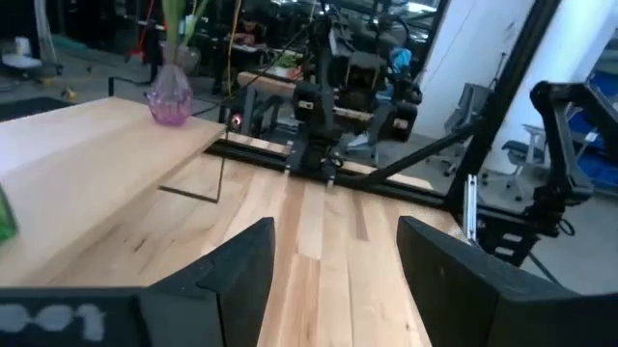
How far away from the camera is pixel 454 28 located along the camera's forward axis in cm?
422.7

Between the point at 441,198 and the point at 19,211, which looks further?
the point at 441,198

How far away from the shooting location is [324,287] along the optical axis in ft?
1.439

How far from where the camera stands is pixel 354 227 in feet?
1.990

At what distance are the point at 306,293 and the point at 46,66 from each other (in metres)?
4.363

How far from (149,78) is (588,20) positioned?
5462mm

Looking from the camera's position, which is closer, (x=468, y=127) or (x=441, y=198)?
(x=468, y=127)

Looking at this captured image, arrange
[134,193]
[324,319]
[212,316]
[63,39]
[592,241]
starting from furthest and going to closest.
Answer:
[63,39], [592,241], [324,319], [134,193], [212,316]

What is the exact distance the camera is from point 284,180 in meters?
0.721

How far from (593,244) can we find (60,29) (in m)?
7.262

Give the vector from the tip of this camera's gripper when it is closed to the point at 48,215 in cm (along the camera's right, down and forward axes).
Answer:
(-20.1, 0.9, 11.6)

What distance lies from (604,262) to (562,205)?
2.876 m

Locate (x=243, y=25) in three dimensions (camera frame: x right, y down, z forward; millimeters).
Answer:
(-937, -2108, 4337)

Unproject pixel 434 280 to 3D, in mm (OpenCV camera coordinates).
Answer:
(32, 27, 81)

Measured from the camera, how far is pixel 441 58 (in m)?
4.363

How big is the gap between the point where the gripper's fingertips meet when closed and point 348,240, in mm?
463

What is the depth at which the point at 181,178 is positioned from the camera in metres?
0.612

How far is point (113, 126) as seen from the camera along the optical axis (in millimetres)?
397

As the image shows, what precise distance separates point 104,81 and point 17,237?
174.77 inches

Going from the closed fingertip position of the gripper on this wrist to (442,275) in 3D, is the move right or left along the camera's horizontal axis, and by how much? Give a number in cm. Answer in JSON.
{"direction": "right", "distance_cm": 2.2}

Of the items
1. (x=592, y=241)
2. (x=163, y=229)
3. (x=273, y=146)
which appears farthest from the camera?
(x=592, y=241)

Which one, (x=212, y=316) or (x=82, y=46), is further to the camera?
(x=82, y=46)

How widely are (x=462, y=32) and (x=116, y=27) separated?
16.539ft

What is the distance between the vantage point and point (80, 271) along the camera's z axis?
14.37 inches

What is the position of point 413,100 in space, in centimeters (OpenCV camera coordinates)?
(15.8, -11.6, 47.8)

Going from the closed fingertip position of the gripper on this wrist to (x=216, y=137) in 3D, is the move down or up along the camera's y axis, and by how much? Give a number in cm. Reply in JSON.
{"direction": "up", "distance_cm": 7.8}

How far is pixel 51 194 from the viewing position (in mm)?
247
